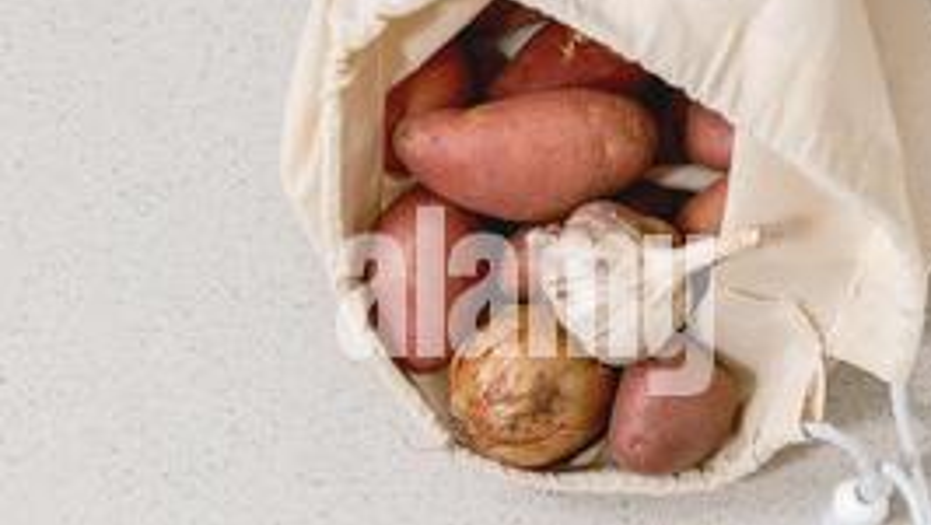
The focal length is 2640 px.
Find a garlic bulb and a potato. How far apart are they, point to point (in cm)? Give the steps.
Garlic bulb: pixel (624, 278), depth ≈ 108.5 cm
Potato: pixel (530, 152), depth ≈ 109.4 cm
Gap in the image plane ≈ 6.5 cm
Depth gap = 109.4 - 108.5 = 0.9 cm
Straight-line distance = √(gap in the image plane² + depth gap²) = √(6.5² + 0.9²) = 6.6 cm
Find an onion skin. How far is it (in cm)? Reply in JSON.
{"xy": [526, 393], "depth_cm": 111.1}
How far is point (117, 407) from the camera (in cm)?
125.5
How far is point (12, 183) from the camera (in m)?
1.252
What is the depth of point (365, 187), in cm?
113.3
